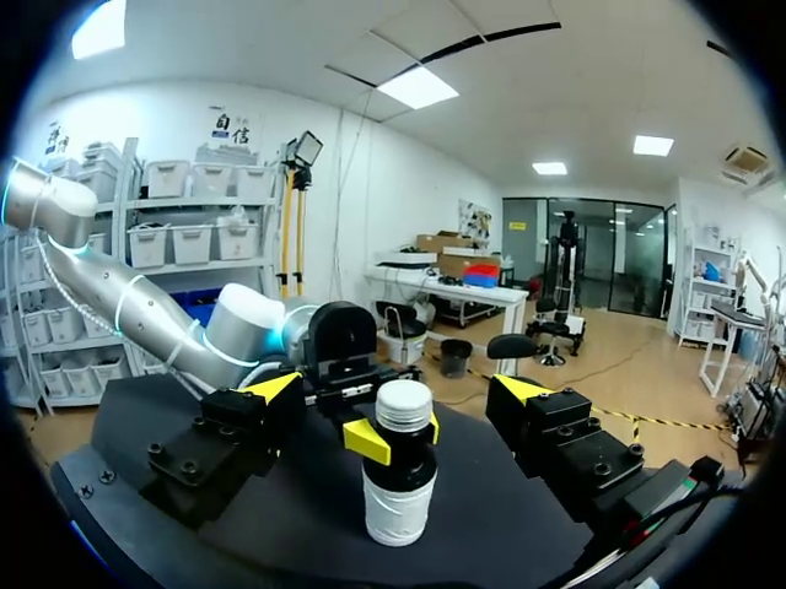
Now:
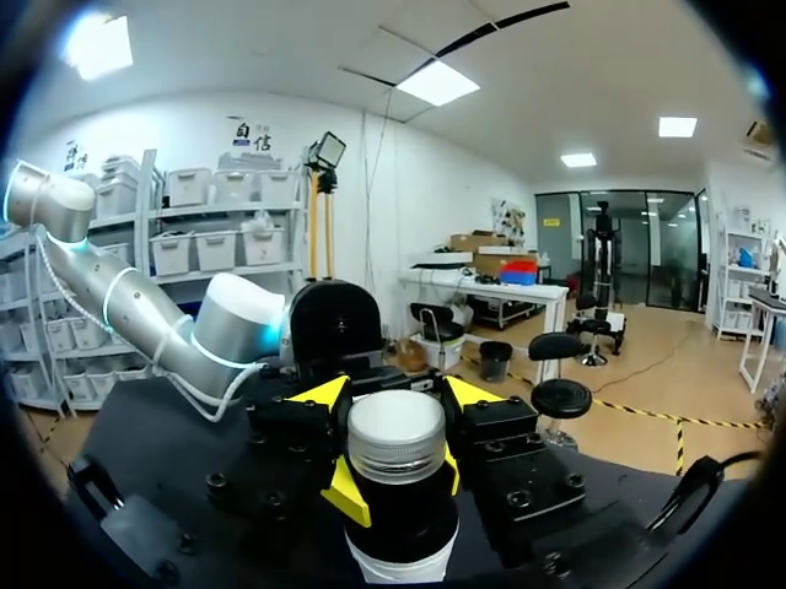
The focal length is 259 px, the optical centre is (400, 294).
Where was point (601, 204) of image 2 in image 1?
[566, 213]
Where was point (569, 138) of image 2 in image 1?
[542, 147]
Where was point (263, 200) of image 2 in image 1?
[239, 195]
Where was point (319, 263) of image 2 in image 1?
[290, 259]
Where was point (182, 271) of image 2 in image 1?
[157, 264]
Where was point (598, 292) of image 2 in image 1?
[559, 296]
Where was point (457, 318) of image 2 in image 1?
[420, 316]
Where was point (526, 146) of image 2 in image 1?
[498, 152]
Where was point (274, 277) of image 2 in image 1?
[246, 272]
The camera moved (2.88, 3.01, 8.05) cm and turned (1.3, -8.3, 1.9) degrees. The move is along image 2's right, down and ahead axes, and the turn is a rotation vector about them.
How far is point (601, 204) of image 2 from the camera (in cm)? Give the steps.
Same point in image 1: (566, 213)
Lens distortion: too large to triangulate
Estimated depth ~ 200.4 cm
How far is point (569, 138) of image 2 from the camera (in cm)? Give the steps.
Same point in image 1: (542, 147)
Lens distortion: too large to triangulate
Estimated depth ~ 242.2 cm
